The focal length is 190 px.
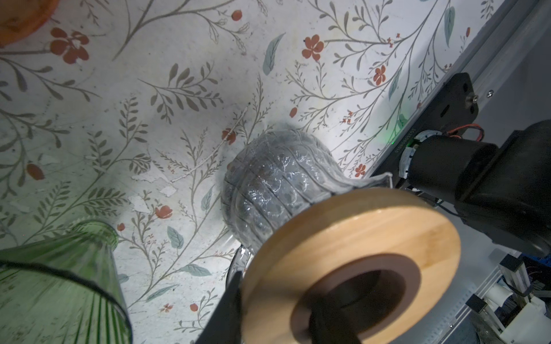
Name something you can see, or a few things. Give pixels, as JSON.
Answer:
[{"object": "wooden ring", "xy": [358, 238]}, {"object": "clear glass jug", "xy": [268, 191]}]

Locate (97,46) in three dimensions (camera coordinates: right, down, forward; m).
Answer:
(-0.110, -0.073, 0.119)

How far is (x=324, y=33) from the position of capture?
16.2 cm

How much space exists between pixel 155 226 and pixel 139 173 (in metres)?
0.045

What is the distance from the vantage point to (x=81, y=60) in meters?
0.118

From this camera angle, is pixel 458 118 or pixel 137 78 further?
pixel 458 118

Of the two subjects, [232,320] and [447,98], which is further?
[447,98]

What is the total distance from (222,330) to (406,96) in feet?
0.825

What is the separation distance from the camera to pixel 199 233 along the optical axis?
0.179 metres

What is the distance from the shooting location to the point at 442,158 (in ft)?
0.638

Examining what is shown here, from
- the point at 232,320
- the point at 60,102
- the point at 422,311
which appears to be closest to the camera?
the point at 232,320

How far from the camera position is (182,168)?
157mm

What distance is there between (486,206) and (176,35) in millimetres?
259

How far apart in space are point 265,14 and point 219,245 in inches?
7.44

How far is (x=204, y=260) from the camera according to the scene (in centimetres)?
19.0

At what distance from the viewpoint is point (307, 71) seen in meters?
0.167

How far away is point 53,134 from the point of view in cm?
12.5

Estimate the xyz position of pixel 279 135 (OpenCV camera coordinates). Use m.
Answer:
(0.004, -0.028, 0.162)
